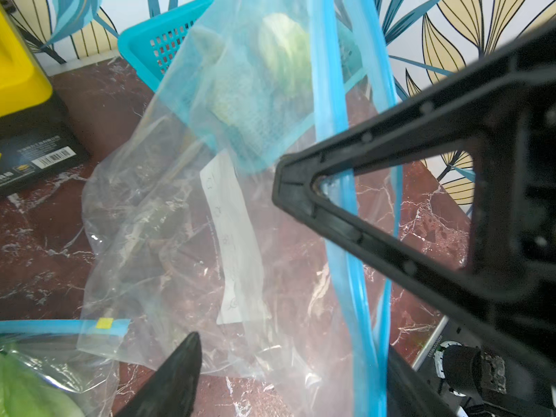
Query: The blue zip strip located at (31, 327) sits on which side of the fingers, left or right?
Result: left
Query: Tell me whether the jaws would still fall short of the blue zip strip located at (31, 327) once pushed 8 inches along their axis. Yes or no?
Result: no
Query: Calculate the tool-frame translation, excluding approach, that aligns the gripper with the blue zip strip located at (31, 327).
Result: left: 9.9 inches / down: 4.7 inches
